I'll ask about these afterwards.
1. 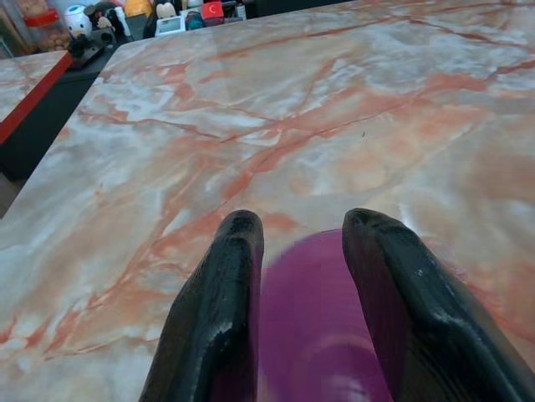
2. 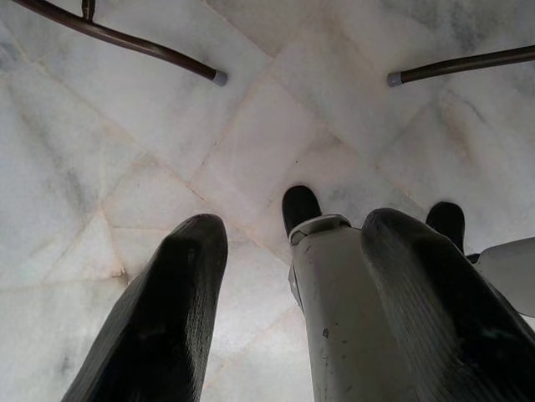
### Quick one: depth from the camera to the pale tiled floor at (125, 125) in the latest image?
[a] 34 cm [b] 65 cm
[b] 65 cm

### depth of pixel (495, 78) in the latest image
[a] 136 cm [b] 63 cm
[b] 63 cm

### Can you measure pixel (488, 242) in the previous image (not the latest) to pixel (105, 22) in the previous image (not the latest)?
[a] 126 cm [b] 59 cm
[a] 126 cm

